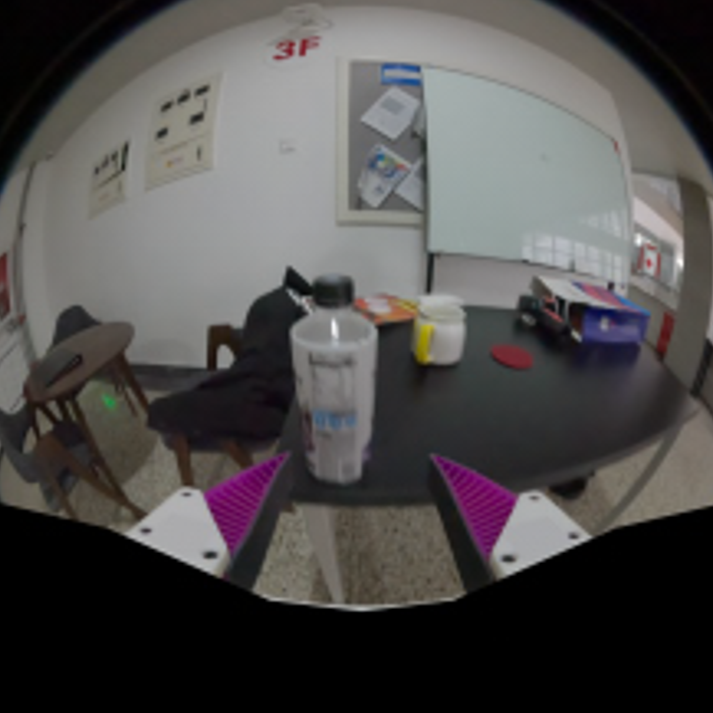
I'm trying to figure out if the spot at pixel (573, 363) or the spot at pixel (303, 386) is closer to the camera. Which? the spot at pixel (303, 386)
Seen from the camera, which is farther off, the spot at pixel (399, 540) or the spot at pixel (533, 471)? the spot at pixel (399, 540)
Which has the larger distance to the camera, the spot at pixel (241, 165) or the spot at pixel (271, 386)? the spot at pixel (241, 165)
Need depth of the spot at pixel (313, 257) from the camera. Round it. 56 in
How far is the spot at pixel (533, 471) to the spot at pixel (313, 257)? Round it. 55 in
